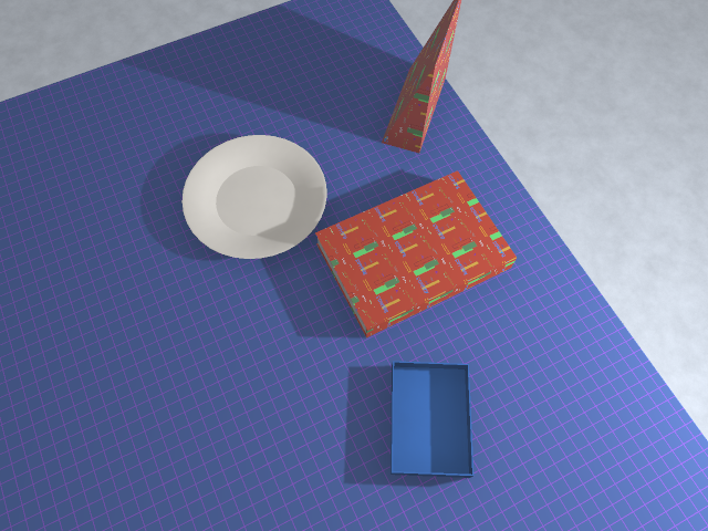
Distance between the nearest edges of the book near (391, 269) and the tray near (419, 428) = 45 millimeters
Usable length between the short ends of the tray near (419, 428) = 122 millimeters
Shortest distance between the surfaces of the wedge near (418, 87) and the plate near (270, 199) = 103 millimeters
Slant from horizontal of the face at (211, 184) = 22°
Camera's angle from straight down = 25°
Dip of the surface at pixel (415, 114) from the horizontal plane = 90°
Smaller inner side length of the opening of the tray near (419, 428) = 86 millimeters
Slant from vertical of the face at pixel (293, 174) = 69°
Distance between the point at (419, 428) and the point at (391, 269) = 193 millimeters
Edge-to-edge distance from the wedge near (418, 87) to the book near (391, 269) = 65 millimeters
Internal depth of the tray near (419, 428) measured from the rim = 19 millimeters
